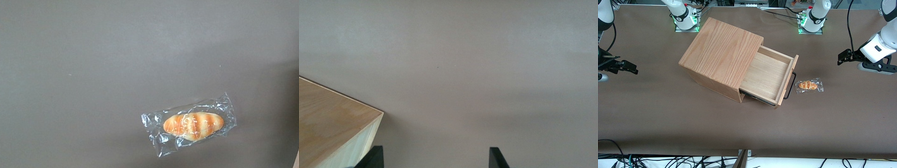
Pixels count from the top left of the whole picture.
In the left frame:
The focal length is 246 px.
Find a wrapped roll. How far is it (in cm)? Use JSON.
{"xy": [193, 124], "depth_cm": 52.3}
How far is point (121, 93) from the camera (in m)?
0.54
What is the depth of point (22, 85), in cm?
52.7
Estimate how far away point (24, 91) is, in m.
0.53
